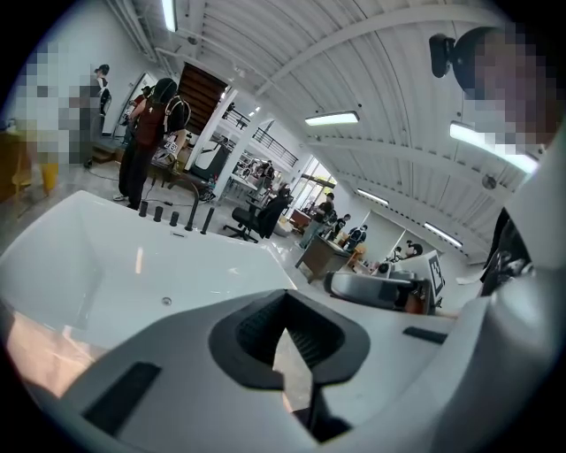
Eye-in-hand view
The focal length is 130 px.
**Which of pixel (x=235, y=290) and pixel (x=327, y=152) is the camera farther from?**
Pixel (x=327, y=152).

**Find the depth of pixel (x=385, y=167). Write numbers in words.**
Two hundred forty-four centimetres.

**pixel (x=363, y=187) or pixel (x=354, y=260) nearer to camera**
Pixel (x=363, y=187).

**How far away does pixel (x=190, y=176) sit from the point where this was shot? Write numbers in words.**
Two hundred sixty-three centimetres.

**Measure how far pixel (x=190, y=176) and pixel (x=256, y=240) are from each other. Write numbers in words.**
Two hundred twenty centimetres.

